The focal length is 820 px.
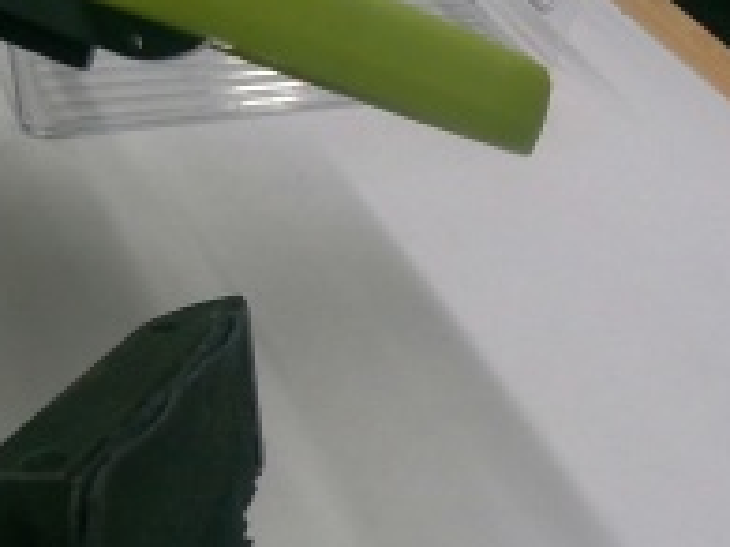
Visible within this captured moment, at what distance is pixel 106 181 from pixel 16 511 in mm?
263

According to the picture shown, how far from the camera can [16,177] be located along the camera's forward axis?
30.8cm

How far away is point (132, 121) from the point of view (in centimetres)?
33.8

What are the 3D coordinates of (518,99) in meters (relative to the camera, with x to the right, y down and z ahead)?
(0.023, -0.026, 0.121)

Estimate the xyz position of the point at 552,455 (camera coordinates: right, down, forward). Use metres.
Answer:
(0.062, 0.060, 0.260)

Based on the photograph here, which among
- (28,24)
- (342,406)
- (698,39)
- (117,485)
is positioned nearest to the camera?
(117,485)

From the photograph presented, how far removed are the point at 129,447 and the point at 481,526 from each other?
0.19m

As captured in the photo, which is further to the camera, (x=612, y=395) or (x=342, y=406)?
(x=612, y=395)

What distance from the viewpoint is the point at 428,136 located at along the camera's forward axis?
0.37 metres

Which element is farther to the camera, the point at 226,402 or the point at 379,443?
the point at 379,443

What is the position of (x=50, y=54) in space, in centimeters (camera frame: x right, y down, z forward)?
(-5.7, -4.0, 16.3)

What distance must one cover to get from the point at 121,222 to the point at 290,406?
9.4 centimetres

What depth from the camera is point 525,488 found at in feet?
0.82

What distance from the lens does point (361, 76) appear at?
0.12 metres

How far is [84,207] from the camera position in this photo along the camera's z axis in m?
0.30

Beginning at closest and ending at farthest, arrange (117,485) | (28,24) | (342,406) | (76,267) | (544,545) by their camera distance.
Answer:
(117,485), (28,24), (544,545), (342,406), (76,267)

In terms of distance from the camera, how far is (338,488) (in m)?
0.24

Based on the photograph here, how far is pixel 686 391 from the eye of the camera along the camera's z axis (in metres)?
0.29

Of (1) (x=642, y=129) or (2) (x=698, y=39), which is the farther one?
(2) (x=698, y=39)

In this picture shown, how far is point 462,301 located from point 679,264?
0.360 ft

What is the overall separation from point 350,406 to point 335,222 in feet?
0.28

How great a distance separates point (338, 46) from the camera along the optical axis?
0.11 m

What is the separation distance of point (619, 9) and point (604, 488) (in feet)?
1.21
